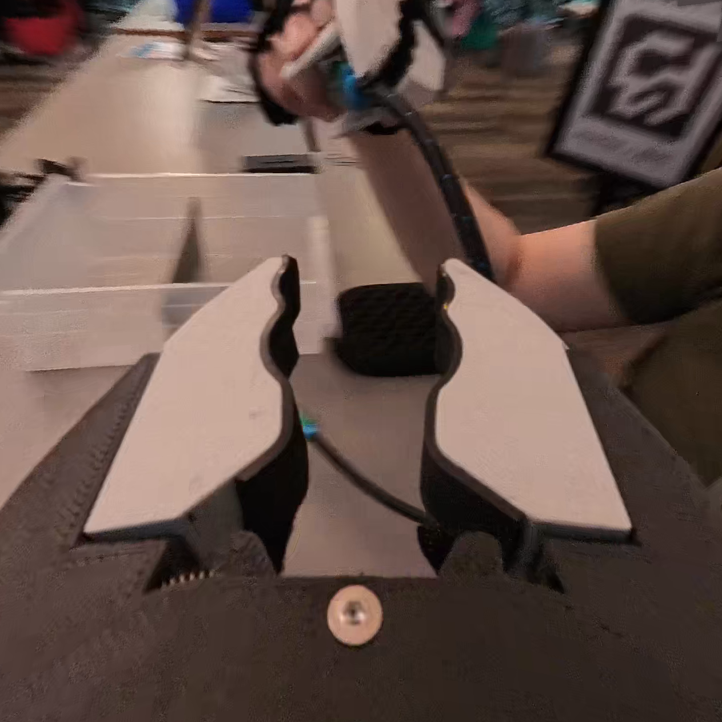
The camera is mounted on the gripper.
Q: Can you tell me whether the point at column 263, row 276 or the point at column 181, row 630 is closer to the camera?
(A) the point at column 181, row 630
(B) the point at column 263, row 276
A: A
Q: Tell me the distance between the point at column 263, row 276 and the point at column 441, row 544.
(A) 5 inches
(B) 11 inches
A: B
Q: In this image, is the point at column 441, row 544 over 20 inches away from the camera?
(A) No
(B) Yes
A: A
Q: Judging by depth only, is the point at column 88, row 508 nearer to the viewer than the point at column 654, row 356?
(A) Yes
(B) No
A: A
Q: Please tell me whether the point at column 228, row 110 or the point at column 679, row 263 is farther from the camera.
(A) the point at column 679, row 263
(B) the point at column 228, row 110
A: B
